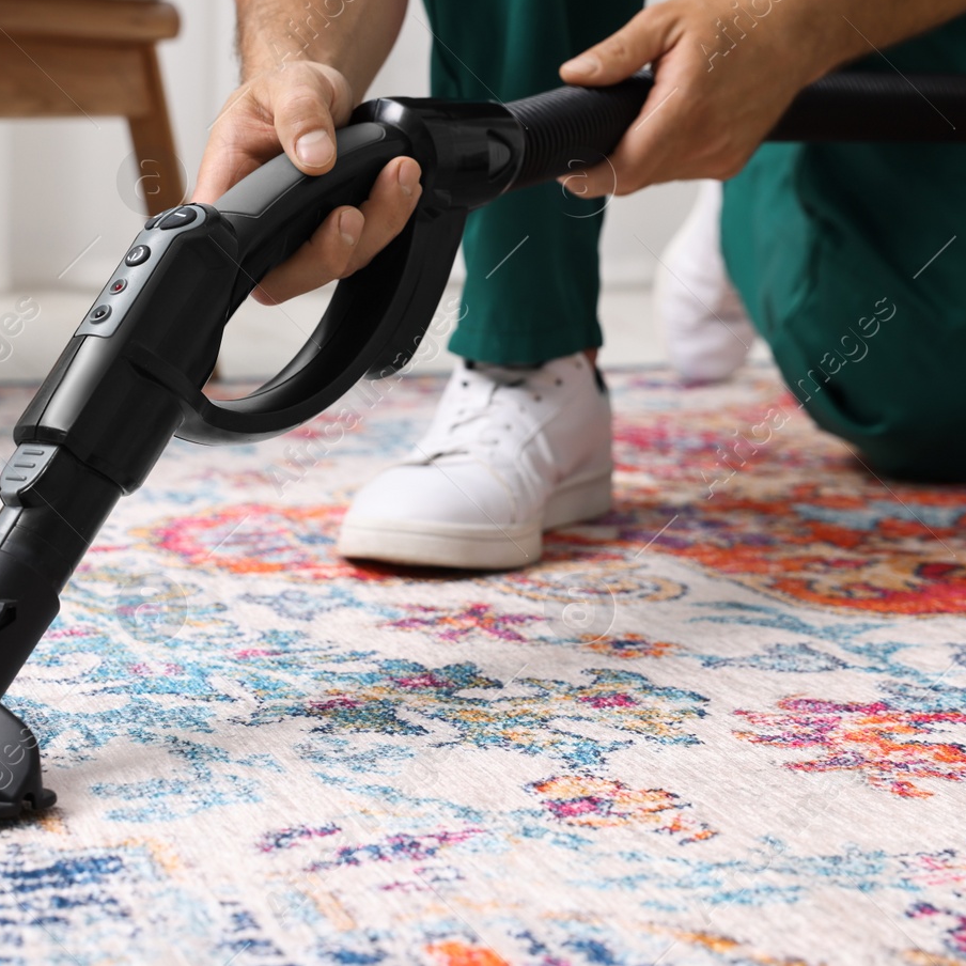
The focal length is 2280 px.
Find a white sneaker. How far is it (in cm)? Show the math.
Position in the image: (492, 472)
Endpoints: (345, 555), (608, 393)
Apparent span = √((608 - 345)² + (555 - 393)²) = 309 px
Physical span ≈ 18.7 cm
Distance from the camera = focal length · physical span / apparent span = 2280 · 18.7 / 309 = 138.0 cm
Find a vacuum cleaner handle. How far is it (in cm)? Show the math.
Position in the image: (417, 253)
Endpoints: (177, 432), (645, 73)
Apparent span = √((645 - 177)² + (432 - 73)²) = 590 px
Physical span ≈ 28.6 cm
Distance from the camera = focal length · physical span / apparent span = 2280 · 28.6 / 590 = 110.5 cm
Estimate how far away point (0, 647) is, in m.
0.964
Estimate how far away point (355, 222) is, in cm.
106.6
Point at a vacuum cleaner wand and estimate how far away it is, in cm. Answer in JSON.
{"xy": [161, 399], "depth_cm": 99.3}
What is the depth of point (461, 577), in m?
1.330
